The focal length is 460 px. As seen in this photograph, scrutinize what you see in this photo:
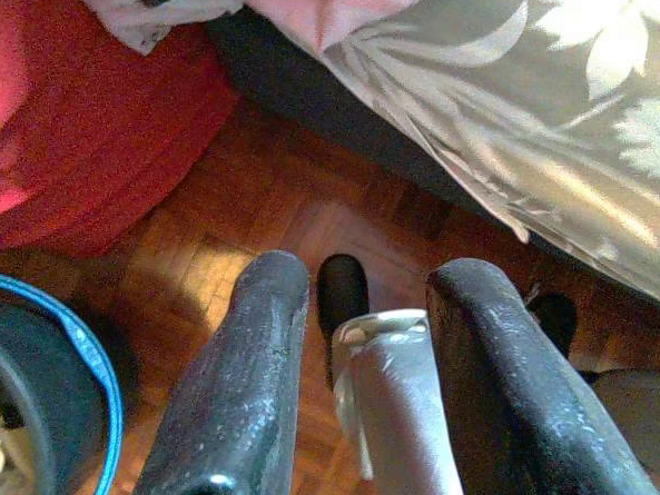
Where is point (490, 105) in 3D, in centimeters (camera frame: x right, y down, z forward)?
(11.2, -9.9, 31.1)

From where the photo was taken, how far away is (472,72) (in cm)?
29.0

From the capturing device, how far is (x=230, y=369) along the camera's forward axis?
0.06 metres

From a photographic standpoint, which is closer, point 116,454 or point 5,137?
point 5,137

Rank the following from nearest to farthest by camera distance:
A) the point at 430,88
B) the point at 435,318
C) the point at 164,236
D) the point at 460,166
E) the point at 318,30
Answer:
the point at 435,318
the point at 318,30
the point at 430,88
the point at 460,166
the point at 164,236

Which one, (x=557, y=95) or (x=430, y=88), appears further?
(x=430, y=88)

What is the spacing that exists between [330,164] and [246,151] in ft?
0.40

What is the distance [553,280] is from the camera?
655 millimetres

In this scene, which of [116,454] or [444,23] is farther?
[116,454]

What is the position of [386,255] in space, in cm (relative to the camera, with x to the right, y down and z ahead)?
(8.1, 1.2, 65.0)

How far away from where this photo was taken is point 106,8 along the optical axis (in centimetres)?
32.2

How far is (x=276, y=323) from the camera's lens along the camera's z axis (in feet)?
0.23

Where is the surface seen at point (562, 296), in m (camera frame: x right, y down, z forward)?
(0.343, 0.072, 0.652)

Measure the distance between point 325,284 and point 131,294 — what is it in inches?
10.86

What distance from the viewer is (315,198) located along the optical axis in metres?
0.65

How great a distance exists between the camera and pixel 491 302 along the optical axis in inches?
2.98

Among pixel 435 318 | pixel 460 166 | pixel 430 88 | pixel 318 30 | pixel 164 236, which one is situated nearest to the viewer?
pixel 435 318

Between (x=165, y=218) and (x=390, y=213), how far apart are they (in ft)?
1.05

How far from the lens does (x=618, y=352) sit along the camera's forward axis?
0.66 meters

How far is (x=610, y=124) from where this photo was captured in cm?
27.8

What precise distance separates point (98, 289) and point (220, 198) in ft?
0.71

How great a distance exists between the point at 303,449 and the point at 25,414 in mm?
399

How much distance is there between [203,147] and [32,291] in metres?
0.28
